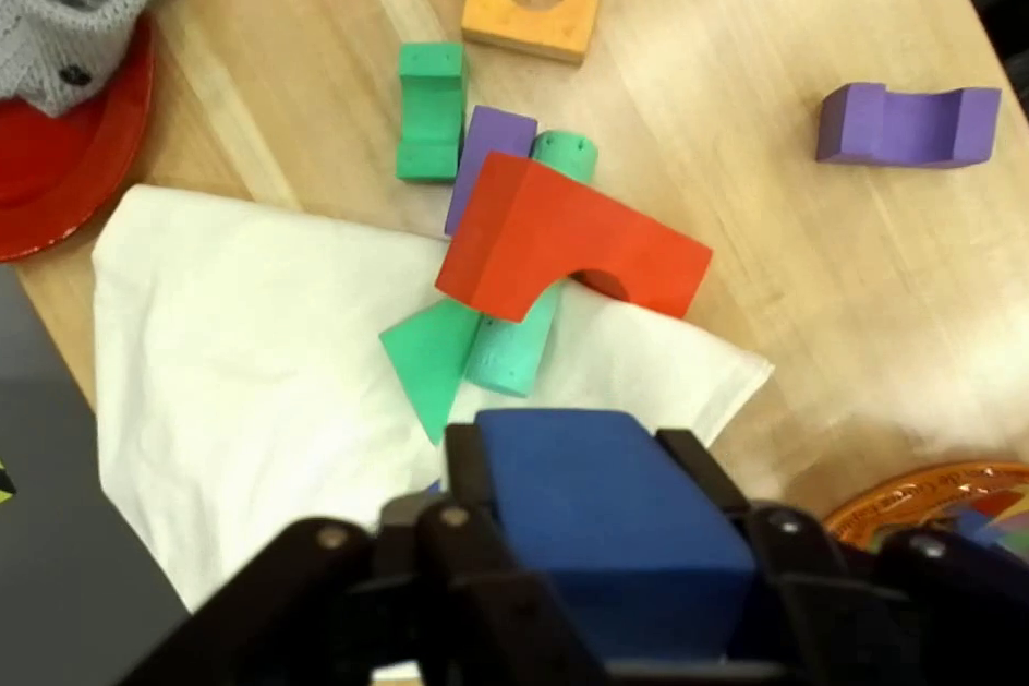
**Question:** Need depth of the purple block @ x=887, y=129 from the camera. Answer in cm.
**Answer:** 44.4

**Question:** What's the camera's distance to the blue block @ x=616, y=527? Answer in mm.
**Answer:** 127

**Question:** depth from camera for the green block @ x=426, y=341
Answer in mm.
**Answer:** 454

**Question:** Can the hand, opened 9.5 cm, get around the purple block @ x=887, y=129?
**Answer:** yes

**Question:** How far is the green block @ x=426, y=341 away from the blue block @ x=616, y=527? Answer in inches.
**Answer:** 13.1

